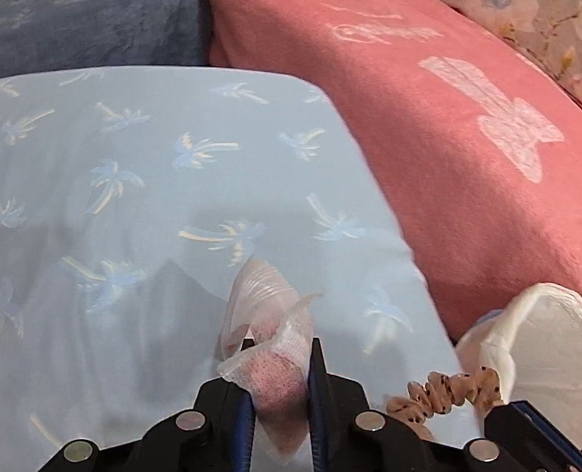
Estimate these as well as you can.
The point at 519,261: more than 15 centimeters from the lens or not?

Yep

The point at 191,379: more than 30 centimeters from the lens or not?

Nope

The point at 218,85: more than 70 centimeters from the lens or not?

Nope

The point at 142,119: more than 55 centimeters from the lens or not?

Nope

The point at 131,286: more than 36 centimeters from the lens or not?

Nope

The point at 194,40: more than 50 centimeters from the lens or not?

Yep

